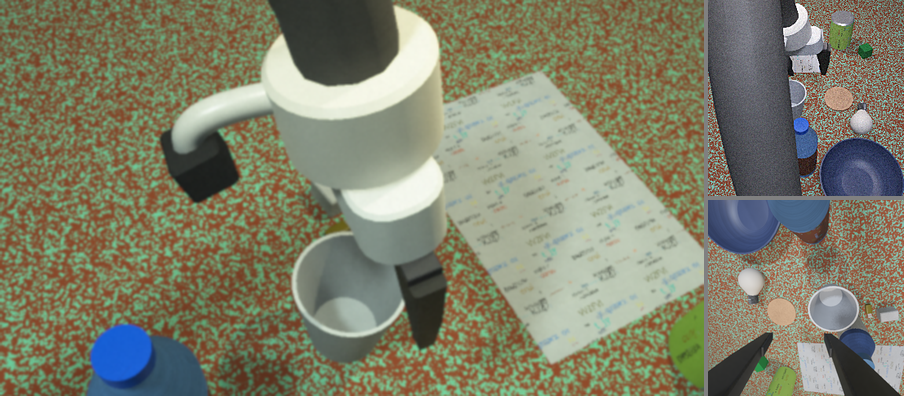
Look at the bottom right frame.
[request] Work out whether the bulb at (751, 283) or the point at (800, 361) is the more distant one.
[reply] the point at (800, 361)
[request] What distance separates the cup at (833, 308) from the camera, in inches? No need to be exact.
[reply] around 11 in
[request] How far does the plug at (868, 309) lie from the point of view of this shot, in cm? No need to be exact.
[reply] around 27 cm
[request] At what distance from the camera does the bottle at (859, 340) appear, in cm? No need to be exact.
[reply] around 19 cm
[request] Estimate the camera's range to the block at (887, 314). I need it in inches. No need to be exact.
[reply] around 10 in
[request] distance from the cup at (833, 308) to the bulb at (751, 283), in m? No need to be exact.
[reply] around 0.20 m
